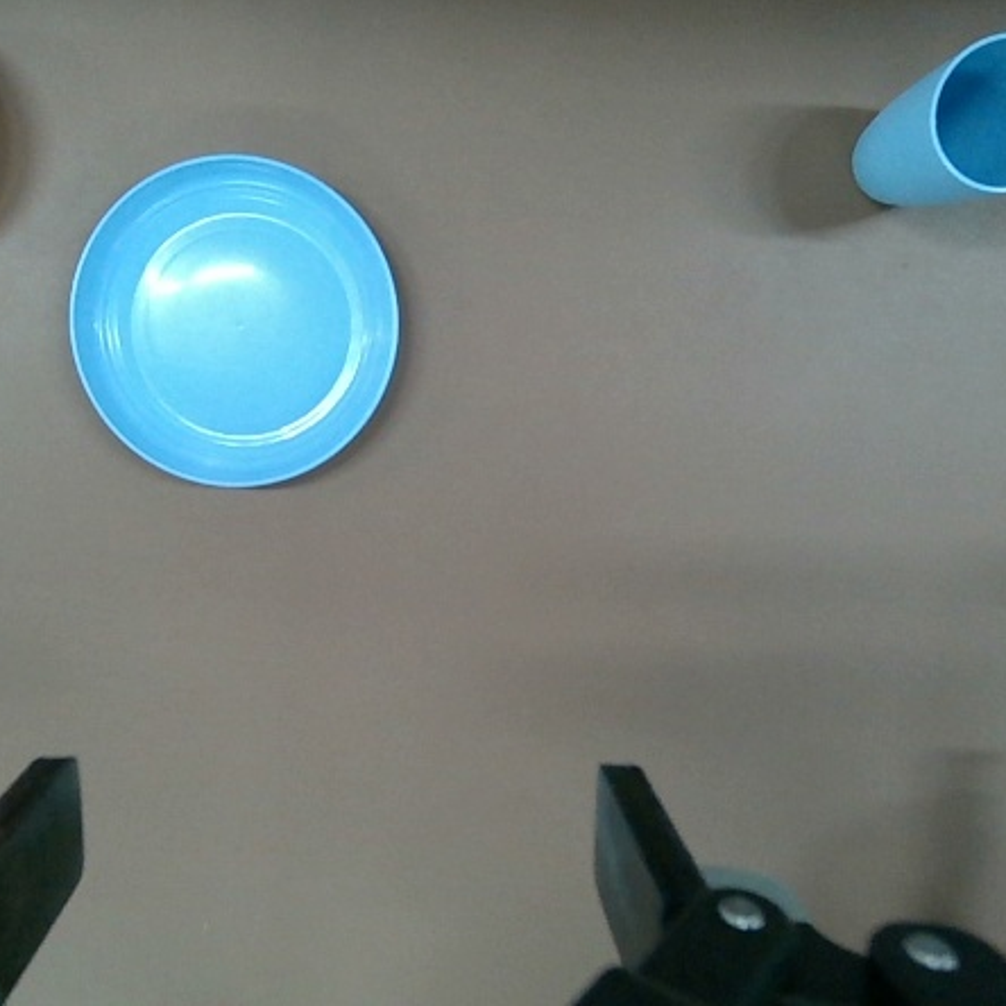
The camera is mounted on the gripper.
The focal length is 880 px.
width of the blue plate at column 234, row 304 more than 30 centimeters?
Answer: No.
Would moving the blue plate at column 234, row 304 left or right bring it to the horizontal centre of the image?
Answer: Right.
